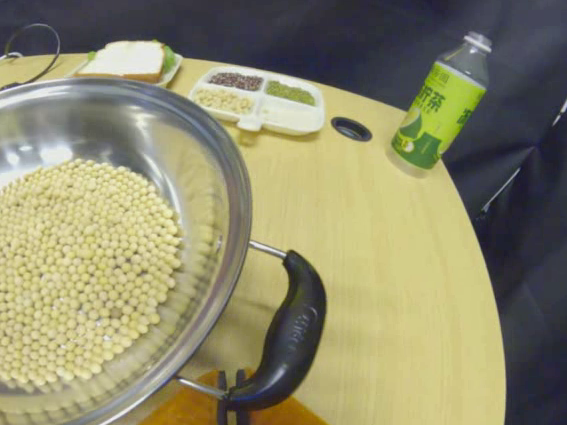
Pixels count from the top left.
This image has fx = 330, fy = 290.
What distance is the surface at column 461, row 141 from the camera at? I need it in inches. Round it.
25 in
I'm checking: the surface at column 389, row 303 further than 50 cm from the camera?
no
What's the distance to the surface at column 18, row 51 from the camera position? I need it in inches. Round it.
18 in
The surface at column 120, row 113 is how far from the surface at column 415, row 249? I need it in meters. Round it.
0.27 m
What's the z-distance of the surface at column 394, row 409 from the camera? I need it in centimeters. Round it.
16 cm
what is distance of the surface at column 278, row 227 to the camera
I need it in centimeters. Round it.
24 cm
